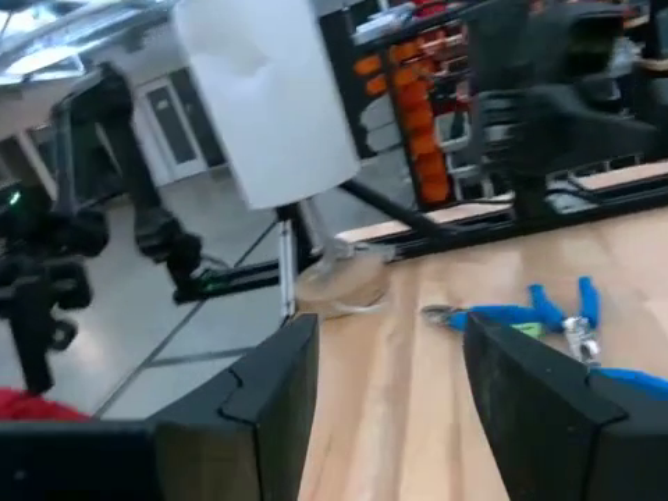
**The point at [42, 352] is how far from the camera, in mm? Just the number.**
535

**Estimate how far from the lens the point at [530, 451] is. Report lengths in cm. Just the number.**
7.4

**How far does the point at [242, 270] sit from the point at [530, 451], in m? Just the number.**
0.791

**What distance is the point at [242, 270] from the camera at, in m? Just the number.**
0.840

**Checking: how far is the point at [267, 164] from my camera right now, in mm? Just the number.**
536

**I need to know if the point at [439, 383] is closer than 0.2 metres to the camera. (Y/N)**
N

